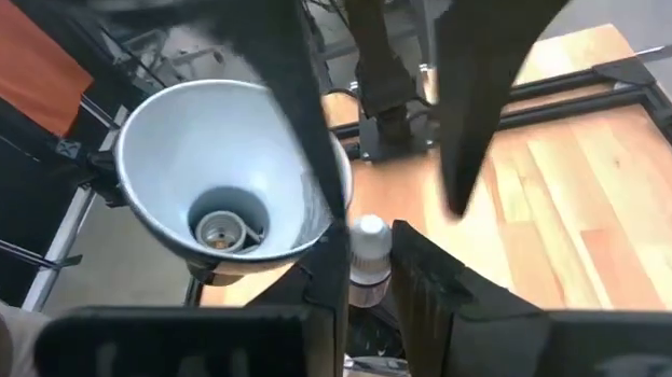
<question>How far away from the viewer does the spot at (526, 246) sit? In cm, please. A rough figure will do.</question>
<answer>46 cm</answer>
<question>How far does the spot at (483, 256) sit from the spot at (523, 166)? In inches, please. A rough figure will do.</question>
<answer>6 in</answer>
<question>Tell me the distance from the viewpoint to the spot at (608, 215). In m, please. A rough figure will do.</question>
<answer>0.45 m</answer>
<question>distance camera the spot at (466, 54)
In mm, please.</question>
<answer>102 mm</answer>
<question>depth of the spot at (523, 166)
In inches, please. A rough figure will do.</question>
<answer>21 in</answer>
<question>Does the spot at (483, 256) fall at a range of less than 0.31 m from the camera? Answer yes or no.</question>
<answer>no</answer>
